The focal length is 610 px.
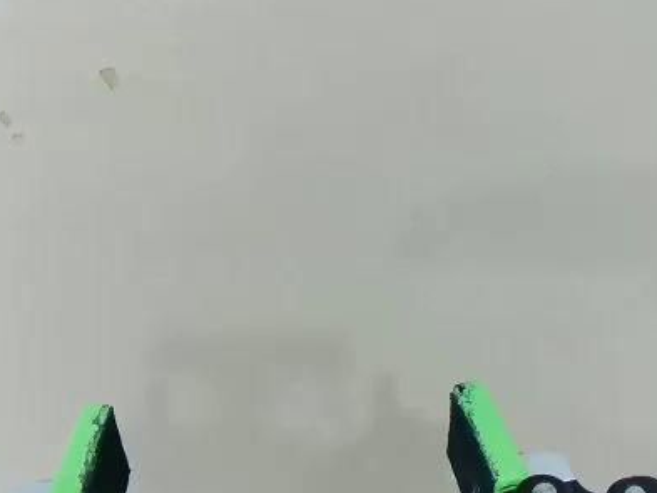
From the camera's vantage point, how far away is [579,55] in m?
0.261

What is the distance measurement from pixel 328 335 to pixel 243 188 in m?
0.073

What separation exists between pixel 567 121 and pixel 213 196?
16.3cm

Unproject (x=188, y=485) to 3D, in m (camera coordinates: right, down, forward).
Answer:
(-0.061, 0.105, 0.246)

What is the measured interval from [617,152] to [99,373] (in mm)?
256

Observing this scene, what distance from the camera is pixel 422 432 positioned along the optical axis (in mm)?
245

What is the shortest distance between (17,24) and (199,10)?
103 millimetres

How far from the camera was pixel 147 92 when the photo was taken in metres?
0.269

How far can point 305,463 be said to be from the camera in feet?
0.804

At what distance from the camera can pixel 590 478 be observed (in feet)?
0.784

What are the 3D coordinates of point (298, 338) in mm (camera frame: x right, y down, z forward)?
(-12, 39, 252)

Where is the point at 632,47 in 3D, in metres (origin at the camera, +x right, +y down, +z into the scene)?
(0.150, -0.097, 0.261)

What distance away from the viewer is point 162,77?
0.883 ft

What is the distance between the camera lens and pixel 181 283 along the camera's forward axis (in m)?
0.257

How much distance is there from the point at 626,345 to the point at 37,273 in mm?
270

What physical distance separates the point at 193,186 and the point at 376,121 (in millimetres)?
86

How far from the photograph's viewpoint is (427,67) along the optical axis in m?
0.264

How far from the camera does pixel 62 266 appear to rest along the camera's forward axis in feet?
0.854
